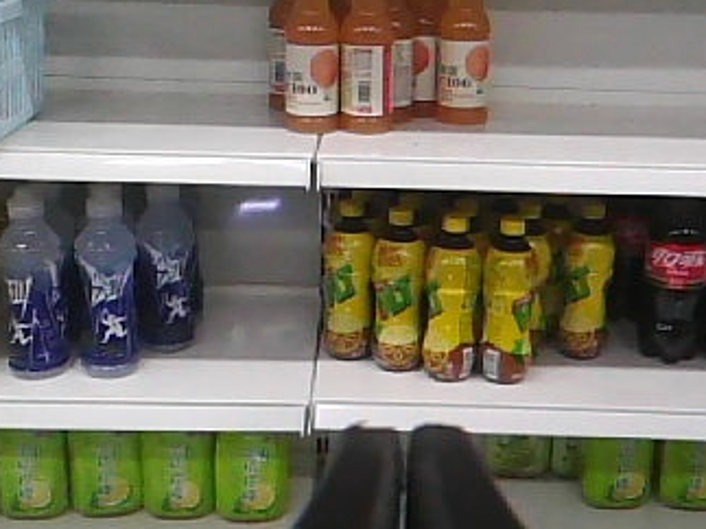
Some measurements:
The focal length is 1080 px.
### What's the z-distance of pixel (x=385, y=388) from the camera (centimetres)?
130.6 cm or so.

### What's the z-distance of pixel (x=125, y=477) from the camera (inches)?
58.4 in from the camera.

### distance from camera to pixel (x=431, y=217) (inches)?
51.8 in.

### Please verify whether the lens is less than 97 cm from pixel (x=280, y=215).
no

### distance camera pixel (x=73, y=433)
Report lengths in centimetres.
144.6 cm, roughly.

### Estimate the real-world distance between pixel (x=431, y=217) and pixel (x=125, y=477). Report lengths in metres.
About 0.553 m.

